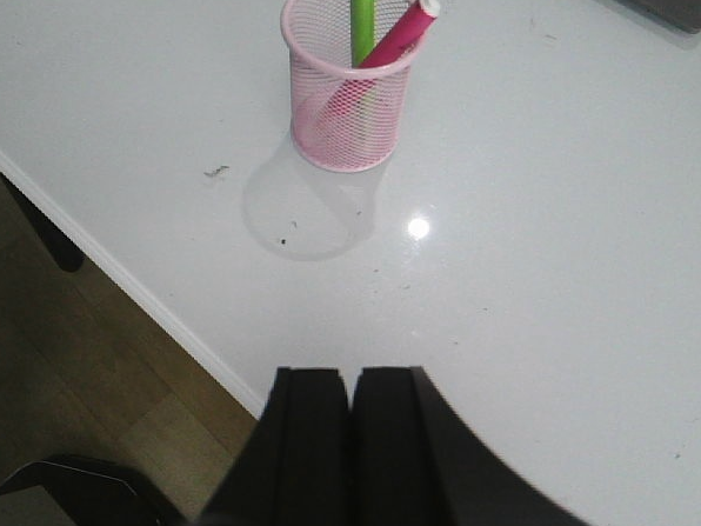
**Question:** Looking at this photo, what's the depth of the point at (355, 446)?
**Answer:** Looks like 9.6 cm.

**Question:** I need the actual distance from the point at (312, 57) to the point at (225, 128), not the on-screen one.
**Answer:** Roughly 12.4 cm in a straight line.

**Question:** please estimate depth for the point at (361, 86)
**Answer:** I'd say 34.4 cm.

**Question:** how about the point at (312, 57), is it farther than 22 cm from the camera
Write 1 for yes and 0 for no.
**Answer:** 1

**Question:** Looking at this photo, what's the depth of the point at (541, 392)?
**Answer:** 35.5 cm, roughly.

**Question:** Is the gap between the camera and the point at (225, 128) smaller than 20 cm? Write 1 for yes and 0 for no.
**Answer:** 0

